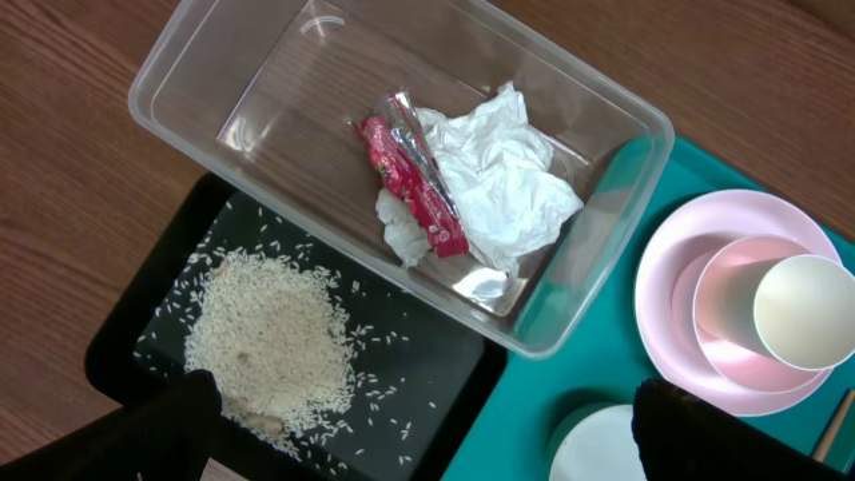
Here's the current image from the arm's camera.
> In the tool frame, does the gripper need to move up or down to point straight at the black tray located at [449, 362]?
Down
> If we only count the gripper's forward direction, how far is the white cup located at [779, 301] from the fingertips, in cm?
16.9 centimeters
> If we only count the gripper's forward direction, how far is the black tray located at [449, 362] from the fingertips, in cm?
21.2 centimeters
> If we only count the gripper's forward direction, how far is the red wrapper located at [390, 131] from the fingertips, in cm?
25.4 centimeters
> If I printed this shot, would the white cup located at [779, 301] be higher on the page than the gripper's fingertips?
Yes
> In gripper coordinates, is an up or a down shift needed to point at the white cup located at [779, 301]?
Down
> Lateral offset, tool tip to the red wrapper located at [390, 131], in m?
Left: 0.029 meters
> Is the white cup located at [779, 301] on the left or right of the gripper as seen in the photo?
Right
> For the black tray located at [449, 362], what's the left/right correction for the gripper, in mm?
Right: 17 millimeters
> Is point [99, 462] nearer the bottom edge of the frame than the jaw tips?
Yes
